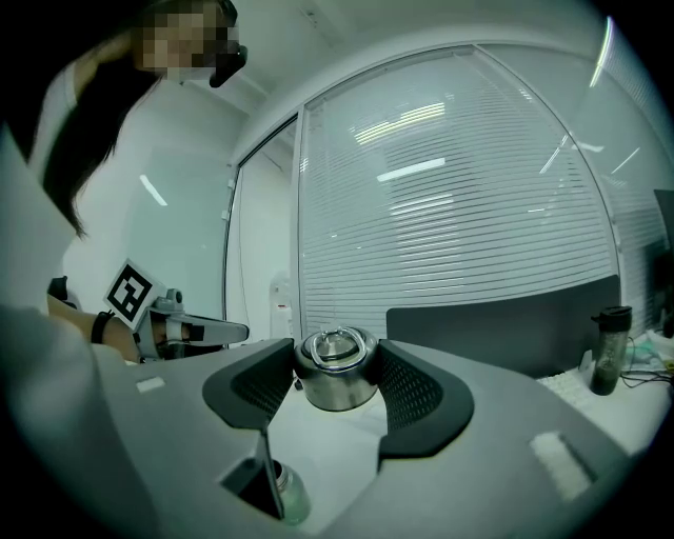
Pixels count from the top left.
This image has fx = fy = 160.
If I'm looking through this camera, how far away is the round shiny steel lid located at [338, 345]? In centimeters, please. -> 7.9 cm.
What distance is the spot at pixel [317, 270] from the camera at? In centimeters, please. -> 62.4 cm.
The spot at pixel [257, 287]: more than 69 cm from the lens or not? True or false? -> True.
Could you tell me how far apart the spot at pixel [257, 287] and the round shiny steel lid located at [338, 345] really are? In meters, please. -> 1.795 m.
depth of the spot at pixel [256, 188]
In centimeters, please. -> 173.7 cm.
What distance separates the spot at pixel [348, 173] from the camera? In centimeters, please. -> 59.2 cm.
